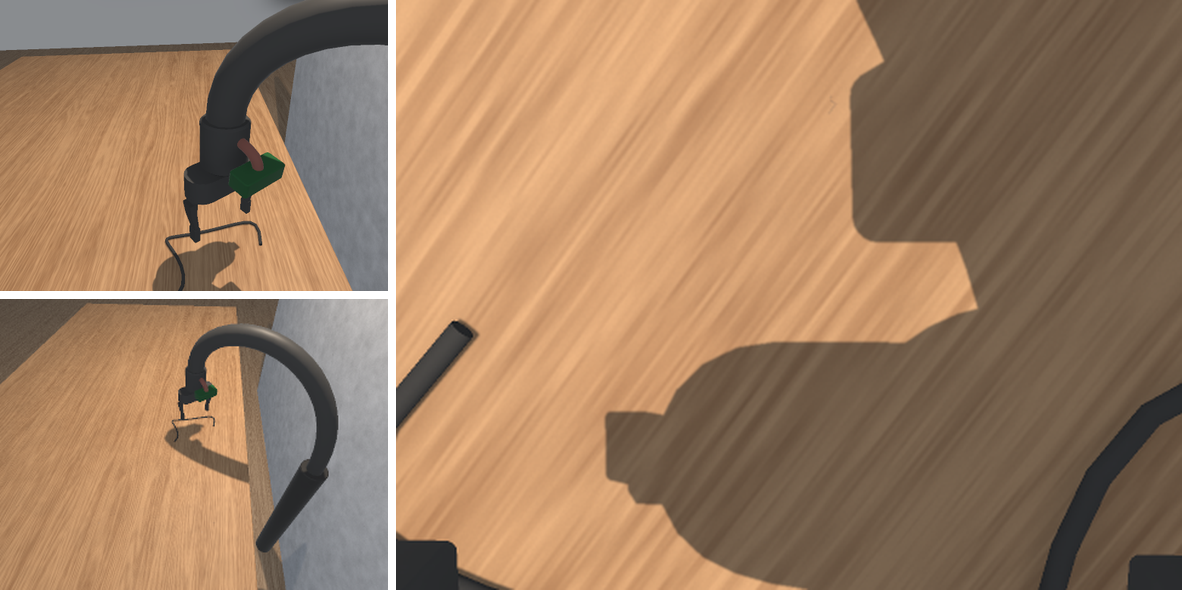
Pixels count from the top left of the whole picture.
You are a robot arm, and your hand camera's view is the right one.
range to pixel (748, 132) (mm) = 196
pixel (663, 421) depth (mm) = 203
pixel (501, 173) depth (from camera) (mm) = 195
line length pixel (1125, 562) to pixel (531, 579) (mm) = 141
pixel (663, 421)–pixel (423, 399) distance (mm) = 56
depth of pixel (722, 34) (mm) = 193
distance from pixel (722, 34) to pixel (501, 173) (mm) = 58
